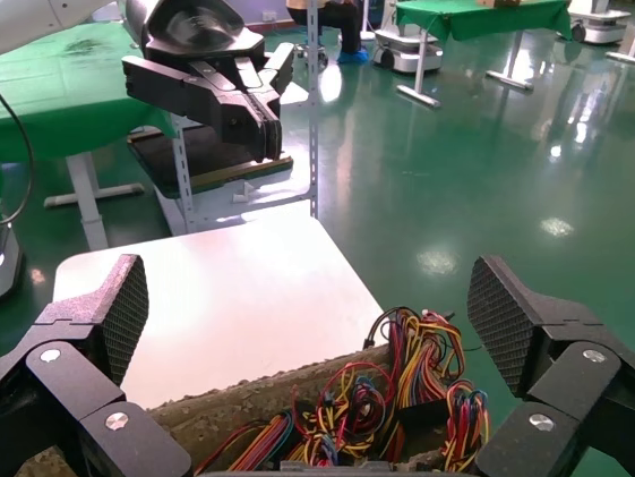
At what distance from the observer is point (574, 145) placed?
9.444 feet

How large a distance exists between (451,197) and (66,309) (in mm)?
2363

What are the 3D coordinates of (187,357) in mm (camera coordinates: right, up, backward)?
(-214, -195, -794)

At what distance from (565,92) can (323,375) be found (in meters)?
3.846

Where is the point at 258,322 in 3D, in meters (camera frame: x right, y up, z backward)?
(-0.106, -0.149, -0.871)

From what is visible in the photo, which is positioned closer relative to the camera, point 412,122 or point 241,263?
point 241,263

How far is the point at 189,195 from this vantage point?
1.607 metres

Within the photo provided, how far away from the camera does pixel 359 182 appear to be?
8.176 ft

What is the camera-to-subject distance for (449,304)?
1.736m

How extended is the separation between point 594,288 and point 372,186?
1047 mm

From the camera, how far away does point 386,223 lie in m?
2.170

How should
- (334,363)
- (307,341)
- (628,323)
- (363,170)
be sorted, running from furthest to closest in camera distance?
1. (363,170)
2. (628,323)
3. (307,341)
4. (334,363)

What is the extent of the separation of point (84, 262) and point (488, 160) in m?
2.252

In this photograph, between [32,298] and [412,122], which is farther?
[412,122]

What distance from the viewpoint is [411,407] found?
1.371ft

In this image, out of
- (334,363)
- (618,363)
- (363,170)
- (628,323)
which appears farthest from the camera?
(363,170)

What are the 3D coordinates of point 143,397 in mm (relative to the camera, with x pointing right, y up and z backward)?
(-264, -240, -724)

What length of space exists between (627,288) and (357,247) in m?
0.962

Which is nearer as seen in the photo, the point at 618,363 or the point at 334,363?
the point at 618,363

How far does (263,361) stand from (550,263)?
4.927ft

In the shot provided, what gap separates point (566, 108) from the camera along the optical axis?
3.362 metres

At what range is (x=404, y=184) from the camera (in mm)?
2480

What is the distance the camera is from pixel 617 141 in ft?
9.575
